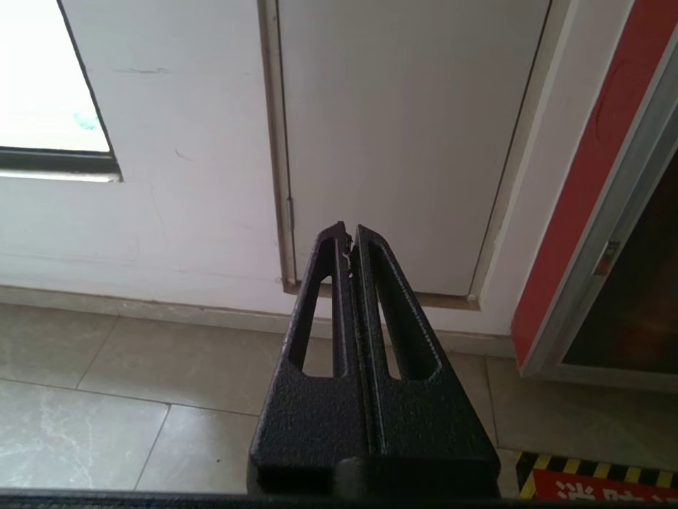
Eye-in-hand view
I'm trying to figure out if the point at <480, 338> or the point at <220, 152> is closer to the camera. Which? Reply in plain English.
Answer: The point at <220, 152>, it seems.
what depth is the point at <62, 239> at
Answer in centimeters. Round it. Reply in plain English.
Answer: I'd say 129 cm.
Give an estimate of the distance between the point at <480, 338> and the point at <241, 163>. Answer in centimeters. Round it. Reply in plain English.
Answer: Close to 83 cm.
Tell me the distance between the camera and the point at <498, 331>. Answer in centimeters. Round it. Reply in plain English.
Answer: Roughly 133 cm from the viewpoint.
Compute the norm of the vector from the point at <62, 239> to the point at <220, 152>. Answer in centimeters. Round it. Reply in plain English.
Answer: I get 61 cm.
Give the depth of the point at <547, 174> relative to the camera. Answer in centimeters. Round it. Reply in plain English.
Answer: I'd say 101 cm.
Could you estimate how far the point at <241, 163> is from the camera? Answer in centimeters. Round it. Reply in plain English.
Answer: Looks like 107 cm.
